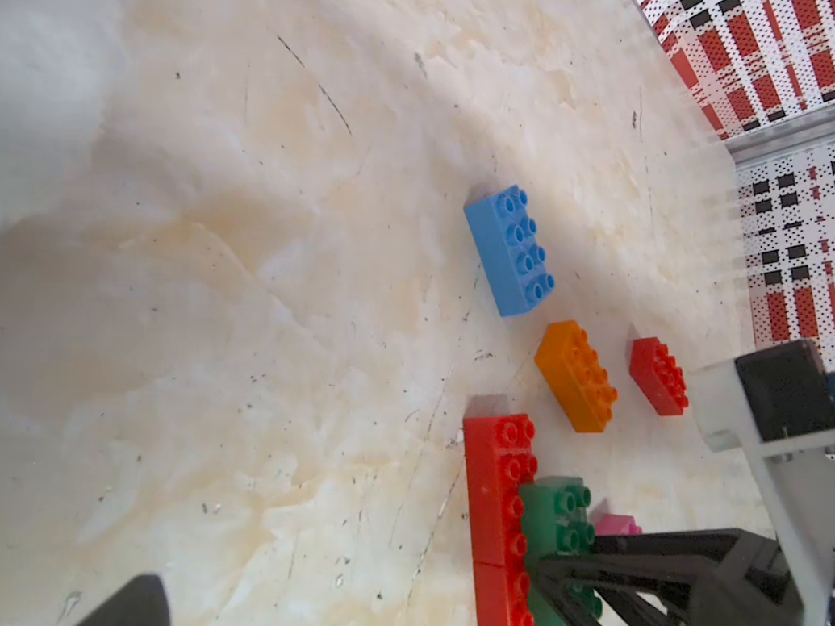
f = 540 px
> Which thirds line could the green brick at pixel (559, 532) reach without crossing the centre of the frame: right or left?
right
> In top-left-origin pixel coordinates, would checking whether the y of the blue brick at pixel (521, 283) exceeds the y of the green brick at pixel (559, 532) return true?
no
